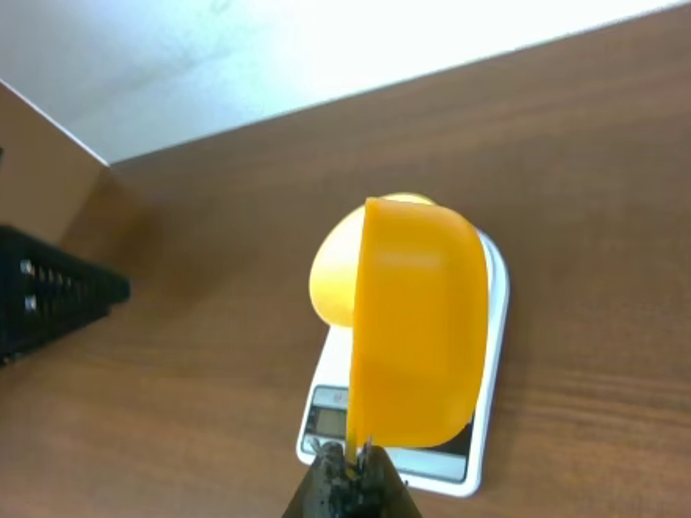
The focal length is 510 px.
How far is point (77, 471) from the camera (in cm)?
56.3
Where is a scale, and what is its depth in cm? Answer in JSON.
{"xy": [438, 469], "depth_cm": 34.5}
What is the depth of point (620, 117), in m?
0.450
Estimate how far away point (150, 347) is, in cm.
62.0
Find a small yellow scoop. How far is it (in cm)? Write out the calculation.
Position in the image: (421, 299)
Endpoints: (413, 446), (426, 205)
Size in pixels = √((426 - 413)² + (446 - 205)²) = 241 px
True size ≈ 4.9 cm
Depth = focal length · true size / size in pixels = 510 · 4.9 / 241 = 10.4 cm
